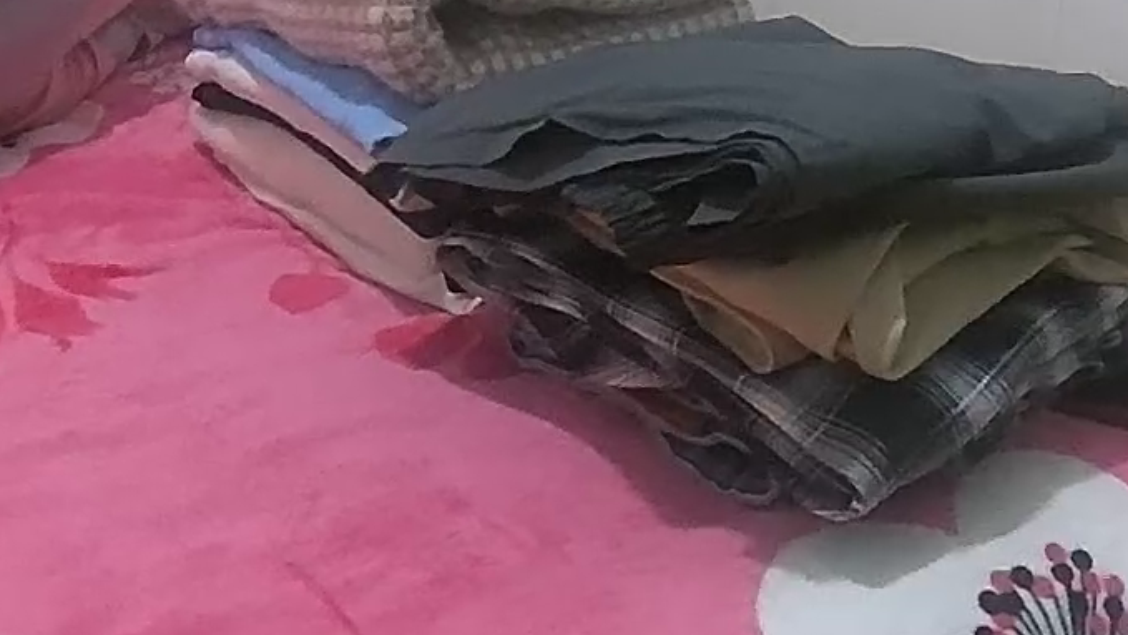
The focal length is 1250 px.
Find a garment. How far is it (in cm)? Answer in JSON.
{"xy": [746, 138], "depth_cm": 34.6}
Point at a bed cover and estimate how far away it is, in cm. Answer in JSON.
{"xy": [63, 491], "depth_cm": 41.5}
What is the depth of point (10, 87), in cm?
68.7
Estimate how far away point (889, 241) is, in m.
0.38
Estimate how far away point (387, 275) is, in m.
0.58
